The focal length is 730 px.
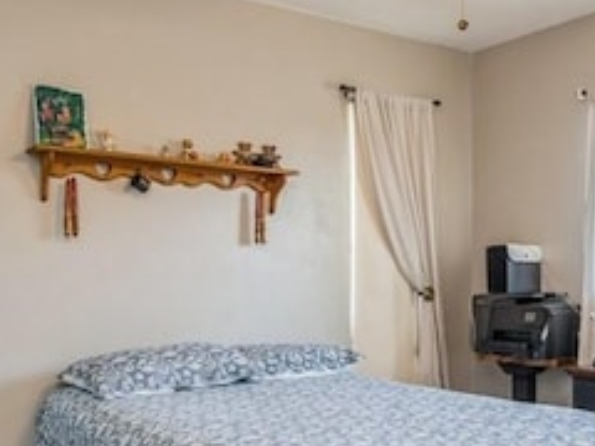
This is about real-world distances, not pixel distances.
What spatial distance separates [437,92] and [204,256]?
1.98 metres

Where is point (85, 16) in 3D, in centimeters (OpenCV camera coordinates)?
(-99, -96, 340)

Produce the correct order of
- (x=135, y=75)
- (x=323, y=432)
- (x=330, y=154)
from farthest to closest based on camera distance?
1. (x=330, y=154)
2. (x=135, y=75)
3. (x=323, y=432)

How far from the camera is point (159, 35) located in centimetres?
362

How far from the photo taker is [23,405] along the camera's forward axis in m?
3.12

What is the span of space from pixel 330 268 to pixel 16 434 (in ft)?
6.18

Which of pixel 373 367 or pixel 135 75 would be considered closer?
pixel 135 75

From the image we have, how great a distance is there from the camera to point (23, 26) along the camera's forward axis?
3.23 meters

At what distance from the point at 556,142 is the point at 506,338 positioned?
3.91 feet

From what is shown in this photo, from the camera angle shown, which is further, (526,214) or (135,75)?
(526,214)

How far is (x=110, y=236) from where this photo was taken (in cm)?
341

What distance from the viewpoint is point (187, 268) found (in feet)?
11.9

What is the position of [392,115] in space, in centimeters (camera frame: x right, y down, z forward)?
(56, -64, 443)

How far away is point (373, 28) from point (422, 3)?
18.2 inches

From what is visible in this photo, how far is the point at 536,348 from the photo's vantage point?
3973 mm

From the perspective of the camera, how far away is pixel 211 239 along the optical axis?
3.73 metres

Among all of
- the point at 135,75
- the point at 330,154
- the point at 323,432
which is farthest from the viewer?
the point at 330,154

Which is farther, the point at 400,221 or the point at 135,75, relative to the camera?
the point at 400,221

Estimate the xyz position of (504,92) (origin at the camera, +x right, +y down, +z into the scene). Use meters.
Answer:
(1.29, -0.81, 4.70)

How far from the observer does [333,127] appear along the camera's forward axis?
166 inches

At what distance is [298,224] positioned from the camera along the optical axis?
4.06m

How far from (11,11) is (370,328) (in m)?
2.52

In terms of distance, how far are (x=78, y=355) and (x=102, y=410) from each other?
635mm
